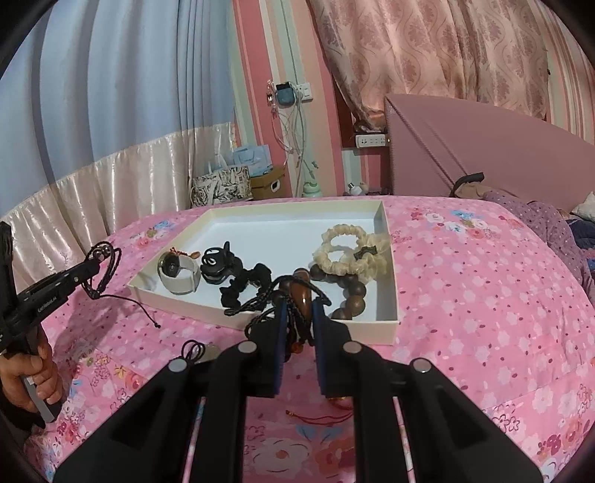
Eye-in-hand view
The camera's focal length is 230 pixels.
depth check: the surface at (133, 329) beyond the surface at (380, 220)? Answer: No.
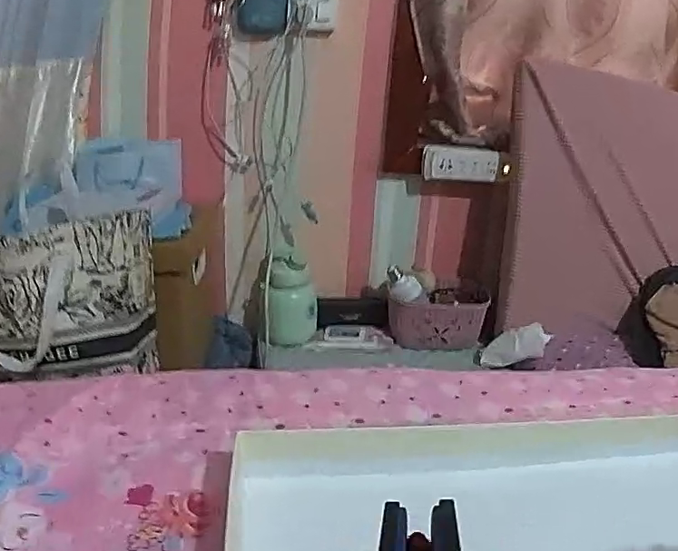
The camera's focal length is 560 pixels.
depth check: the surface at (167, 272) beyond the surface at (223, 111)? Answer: No.
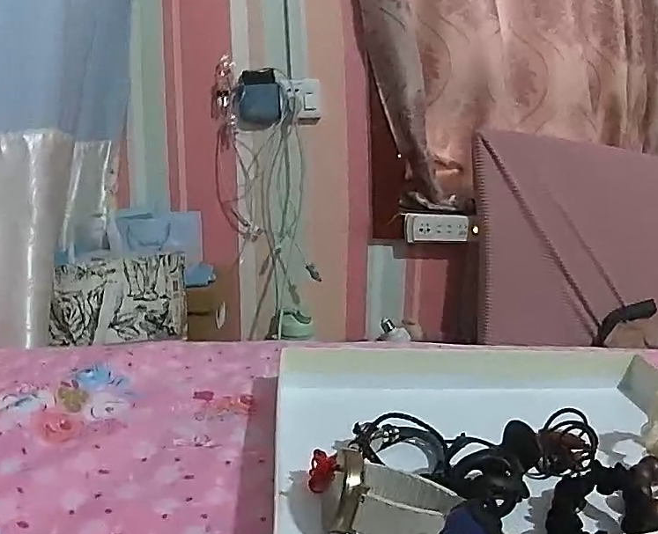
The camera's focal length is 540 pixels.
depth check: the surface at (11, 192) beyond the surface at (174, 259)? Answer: No.
